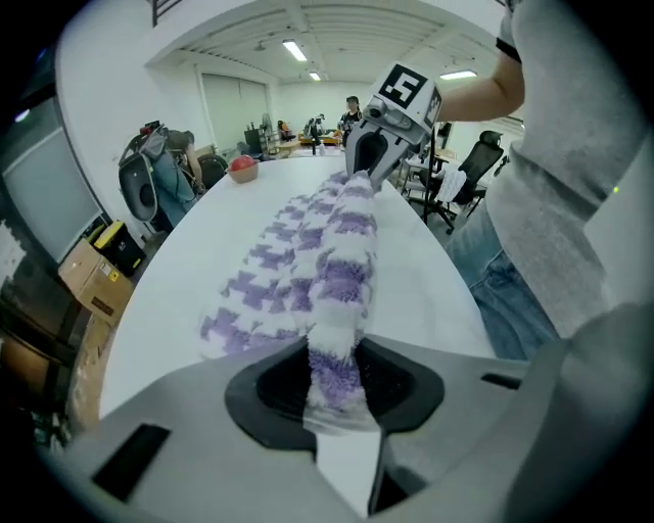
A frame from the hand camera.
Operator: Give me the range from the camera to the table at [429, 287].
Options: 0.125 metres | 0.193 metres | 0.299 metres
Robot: 0.193 metres
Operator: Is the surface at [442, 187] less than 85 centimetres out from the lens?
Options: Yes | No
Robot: No
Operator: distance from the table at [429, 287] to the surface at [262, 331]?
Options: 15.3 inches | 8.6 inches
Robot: 8.6 inches
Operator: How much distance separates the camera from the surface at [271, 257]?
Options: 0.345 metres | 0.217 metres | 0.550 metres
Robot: 0.217 metres
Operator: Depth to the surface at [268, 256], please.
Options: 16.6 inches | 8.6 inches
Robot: 8.6 inches
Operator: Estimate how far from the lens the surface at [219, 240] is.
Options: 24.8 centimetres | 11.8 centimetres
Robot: 24.8 centimetres
